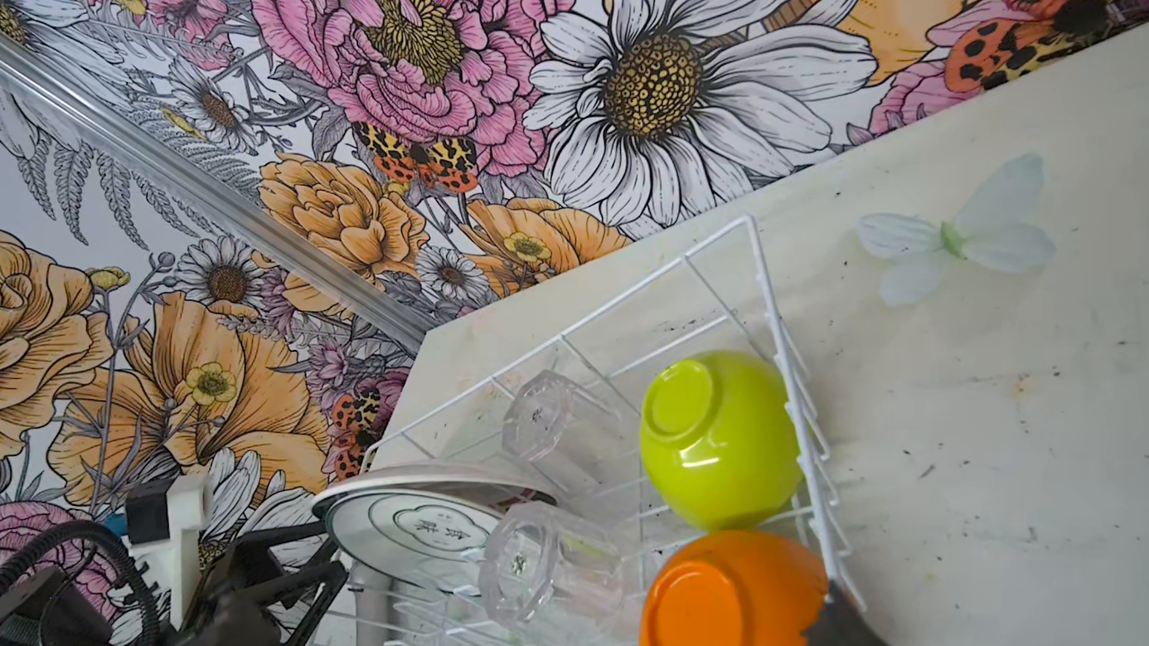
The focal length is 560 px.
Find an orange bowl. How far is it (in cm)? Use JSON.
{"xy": [734, 604], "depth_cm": 25.7}
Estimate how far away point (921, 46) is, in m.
0.396
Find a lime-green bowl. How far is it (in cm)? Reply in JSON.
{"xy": [718, 438], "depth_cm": 31.6}
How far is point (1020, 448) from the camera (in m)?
0.272
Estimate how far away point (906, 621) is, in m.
0.272
